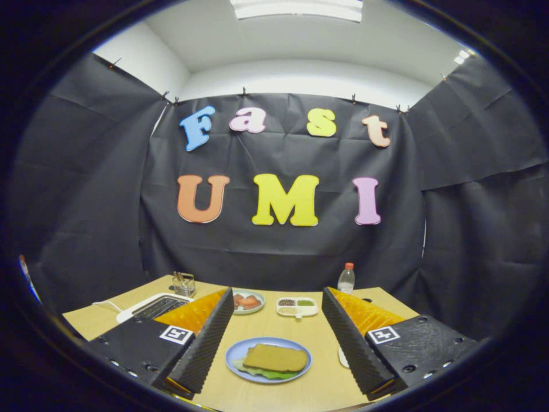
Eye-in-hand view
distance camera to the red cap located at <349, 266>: 60.8 centimeters
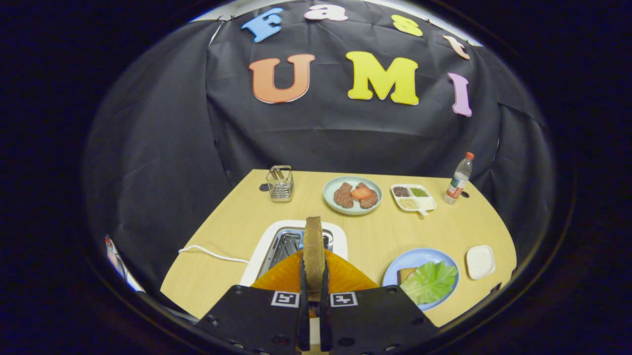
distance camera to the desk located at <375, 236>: 37.8 centimeters
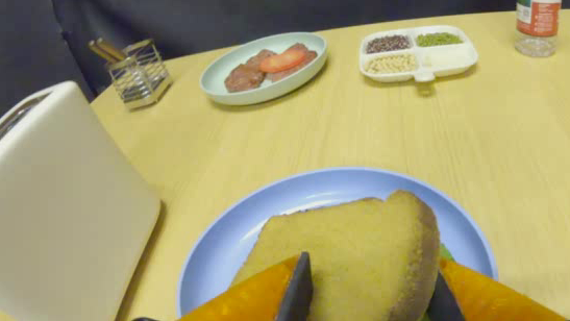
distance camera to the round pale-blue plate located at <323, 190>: 26.8 centimeters
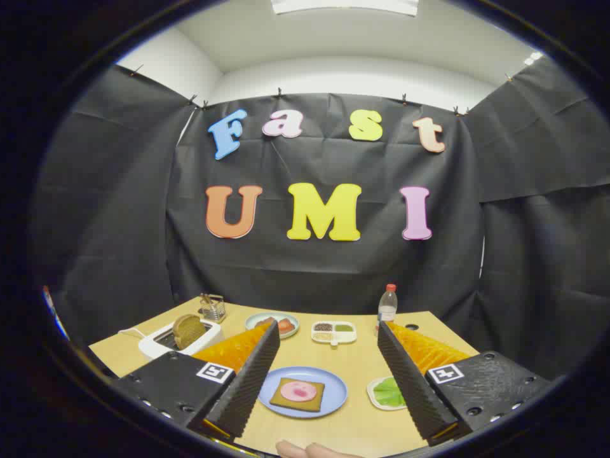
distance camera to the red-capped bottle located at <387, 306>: 59.7 centimeters
